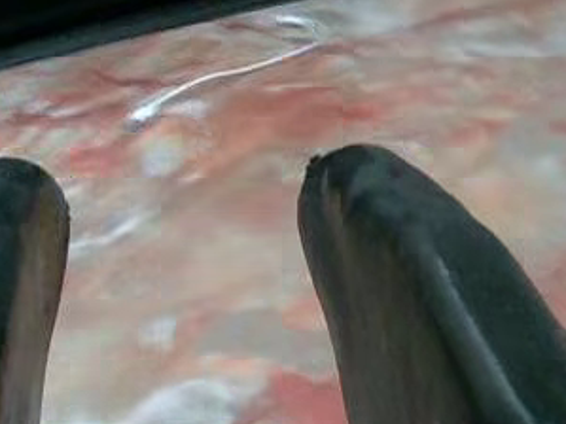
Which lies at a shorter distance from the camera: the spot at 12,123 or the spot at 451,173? The spot at 451,173.
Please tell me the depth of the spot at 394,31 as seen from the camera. 67.6 cm.
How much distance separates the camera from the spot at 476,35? 64.4 cm.
